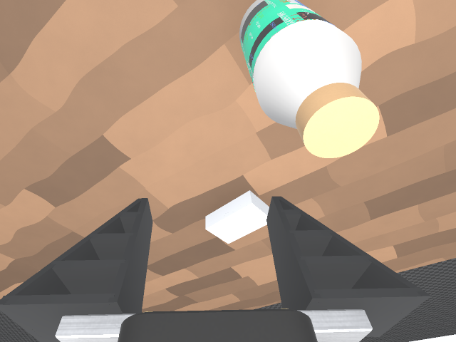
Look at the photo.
- fingertips to the box seen at (238, 217) along approach axis: 5.9 inches
- sideways alignment to the bottle seen at (308, 76): 1.8 inches to the right
- the spot at pixel (59, 184) separation from fingertips: 12.0 inches
- gripper lateral delta to the box seen at (238, 217): 1.7 inches to the right
- fingertip-to-spot at pixel (397, 80) distance: 9.9 inches
